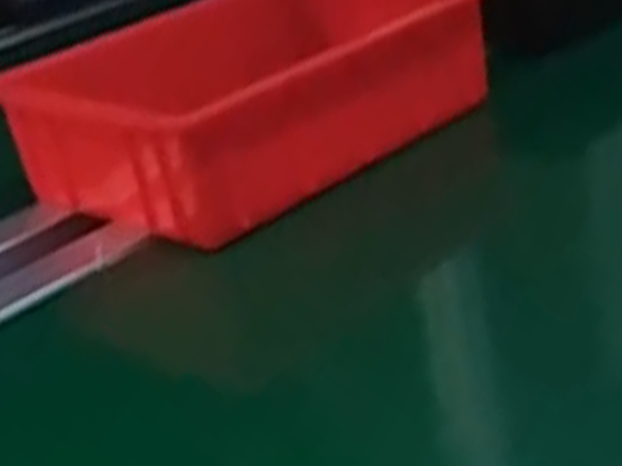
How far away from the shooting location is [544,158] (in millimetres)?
1303

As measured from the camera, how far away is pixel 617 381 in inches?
37.70

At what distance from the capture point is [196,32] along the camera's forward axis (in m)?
1.06

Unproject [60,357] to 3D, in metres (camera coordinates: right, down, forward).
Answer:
(-0.151, 0.077, 0.768)

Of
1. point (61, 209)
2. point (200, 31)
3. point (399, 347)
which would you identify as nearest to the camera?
point (61, 209)

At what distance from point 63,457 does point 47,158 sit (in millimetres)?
197

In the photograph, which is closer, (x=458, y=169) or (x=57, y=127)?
(x=57, y=127)

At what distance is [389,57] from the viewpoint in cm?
85.5

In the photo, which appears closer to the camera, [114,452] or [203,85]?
[114,452]

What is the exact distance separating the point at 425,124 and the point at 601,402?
0.28 m

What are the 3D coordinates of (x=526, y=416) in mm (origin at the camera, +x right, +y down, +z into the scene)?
(184, 157, 1029)

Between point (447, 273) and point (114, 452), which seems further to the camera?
point (447, 273)

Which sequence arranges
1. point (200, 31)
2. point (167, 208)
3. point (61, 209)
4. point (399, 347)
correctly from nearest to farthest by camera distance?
point (167, 208), point (61, 209), point (399, 347), point (200, 31)

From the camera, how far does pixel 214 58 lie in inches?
41.76

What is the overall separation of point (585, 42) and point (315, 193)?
1.424 ft

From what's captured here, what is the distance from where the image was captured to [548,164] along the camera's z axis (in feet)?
4.33

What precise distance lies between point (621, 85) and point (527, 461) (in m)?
0.37

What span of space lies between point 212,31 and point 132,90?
9.4cm

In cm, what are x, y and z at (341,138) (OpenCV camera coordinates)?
(2.1, -6.2, 82.9)

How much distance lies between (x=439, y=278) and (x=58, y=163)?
313 mm

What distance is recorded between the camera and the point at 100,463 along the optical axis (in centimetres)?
77.4

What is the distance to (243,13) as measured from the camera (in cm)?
103.3

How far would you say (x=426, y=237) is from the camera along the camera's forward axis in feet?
3.01
